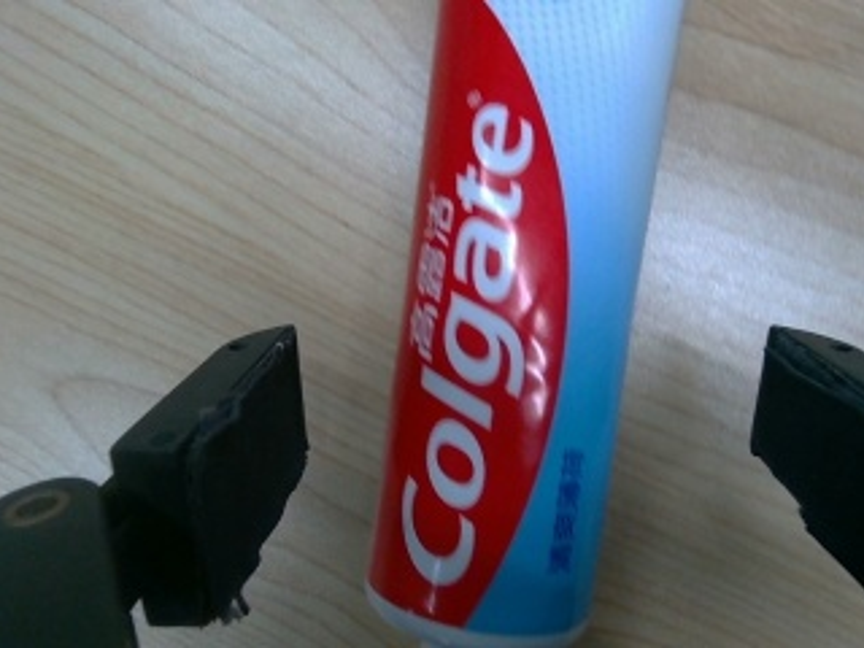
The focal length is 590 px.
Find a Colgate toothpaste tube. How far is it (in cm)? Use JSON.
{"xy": [514, 311], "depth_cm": 8.7}
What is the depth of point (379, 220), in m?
0.12
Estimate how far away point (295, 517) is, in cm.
12.2
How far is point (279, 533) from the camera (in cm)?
12.2
